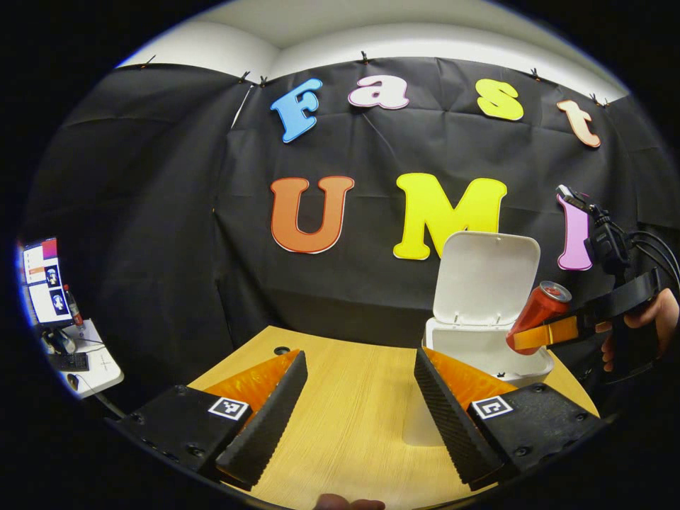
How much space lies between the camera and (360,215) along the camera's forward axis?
66.5cm

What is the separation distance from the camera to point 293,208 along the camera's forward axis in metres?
0.71

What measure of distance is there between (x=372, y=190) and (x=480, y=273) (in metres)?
0.44

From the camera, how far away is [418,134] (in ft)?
1.94

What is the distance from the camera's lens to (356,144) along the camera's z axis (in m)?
0.65

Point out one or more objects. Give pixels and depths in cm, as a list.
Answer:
- worktop (339,418): 35.1 cm

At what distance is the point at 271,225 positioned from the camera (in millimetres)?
732

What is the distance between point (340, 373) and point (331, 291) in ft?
0.94

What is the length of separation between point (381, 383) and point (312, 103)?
3.410ft

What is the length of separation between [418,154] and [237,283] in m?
0.80

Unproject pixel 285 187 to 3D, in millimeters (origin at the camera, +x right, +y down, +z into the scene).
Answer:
(-187, -255, 712)

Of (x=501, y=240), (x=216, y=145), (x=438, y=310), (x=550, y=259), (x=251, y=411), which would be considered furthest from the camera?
(x=216, y=145)

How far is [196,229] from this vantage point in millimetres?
682

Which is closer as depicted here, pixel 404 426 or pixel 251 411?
pixel 251 411

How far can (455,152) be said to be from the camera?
0.56m

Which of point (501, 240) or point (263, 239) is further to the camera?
point (263, 239)

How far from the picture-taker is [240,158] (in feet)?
2.31

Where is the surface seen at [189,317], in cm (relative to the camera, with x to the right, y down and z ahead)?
(-55.5, 24.8, 66.1)
